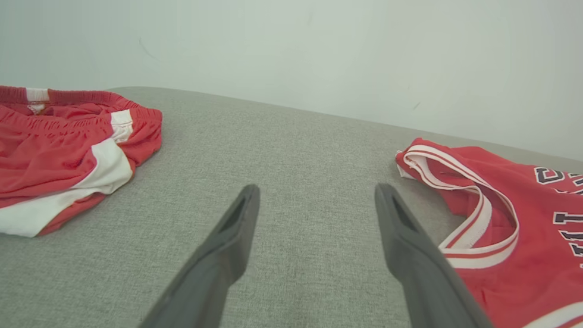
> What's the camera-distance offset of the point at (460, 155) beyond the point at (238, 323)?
11.8 cm.
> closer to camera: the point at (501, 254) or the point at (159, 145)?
The point at (501, 254).
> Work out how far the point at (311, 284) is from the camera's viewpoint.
20.0 cm.
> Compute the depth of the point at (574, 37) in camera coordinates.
56.2 cm.
